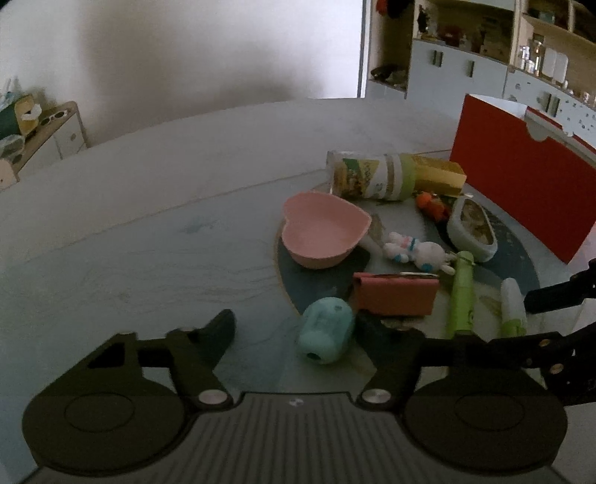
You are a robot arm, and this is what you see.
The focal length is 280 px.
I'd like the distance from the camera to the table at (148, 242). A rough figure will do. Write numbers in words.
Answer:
Two hundred seven millimetres.
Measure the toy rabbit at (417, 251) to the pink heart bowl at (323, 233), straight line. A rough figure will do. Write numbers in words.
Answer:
Sixty-eight millimetres.
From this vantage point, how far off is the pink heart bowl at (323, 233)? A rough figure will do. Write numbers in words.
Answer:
One hundred ninety-seven millimetres.
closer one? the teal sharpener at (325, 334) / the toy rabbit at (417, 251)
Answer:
The teal sharpener.
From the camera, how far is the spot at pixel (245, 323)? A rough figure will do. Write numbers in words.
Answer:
One hundred fifty-five millimetres.
